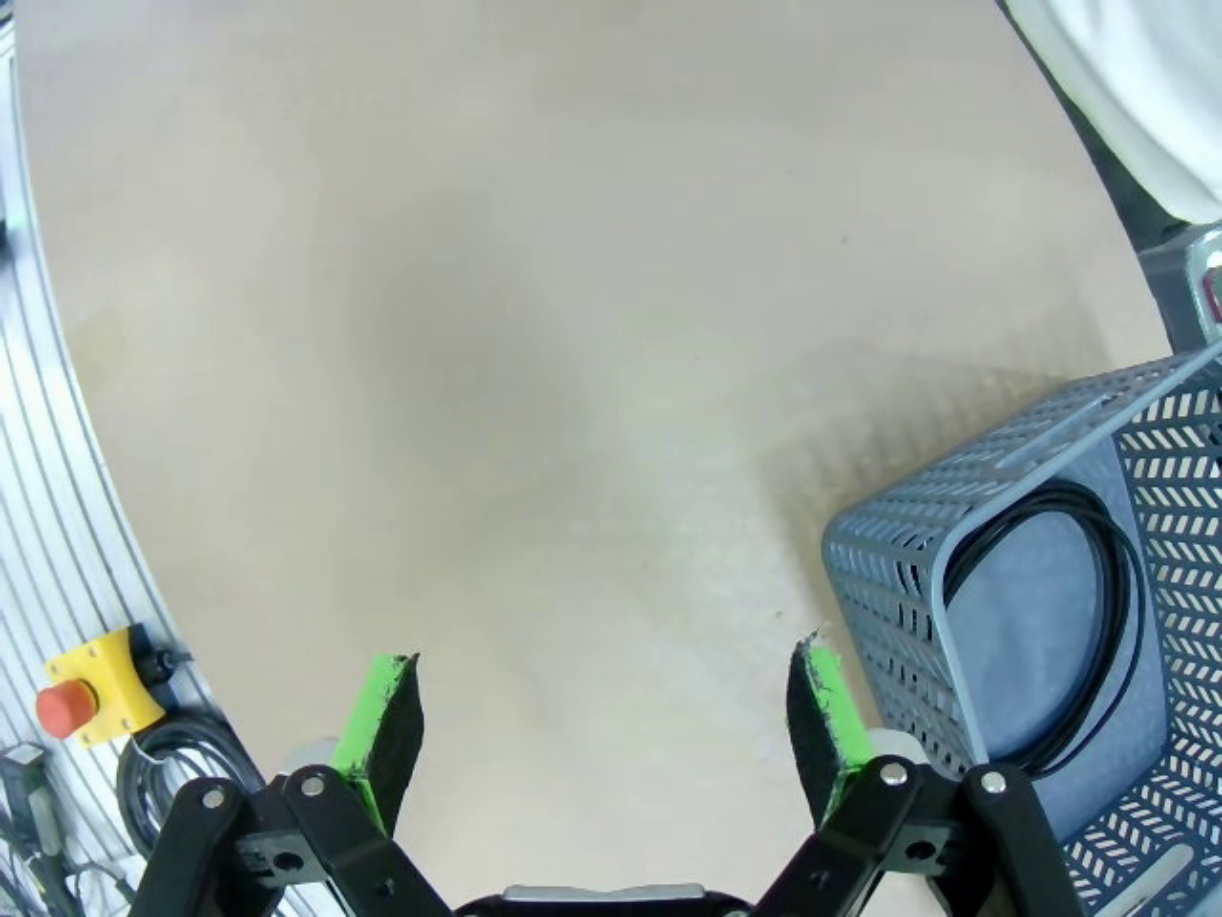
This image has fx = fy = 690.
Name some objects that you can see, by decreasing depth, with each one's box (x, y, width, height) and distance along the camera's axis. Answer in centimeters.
black cable coil: [116, 713, 149, 145], 42.4 cm
black cable coil: [943, 480, 203, 299], 32.9 cm
blue plastic basket: [823, 344, 399, 571], 31.5 cm

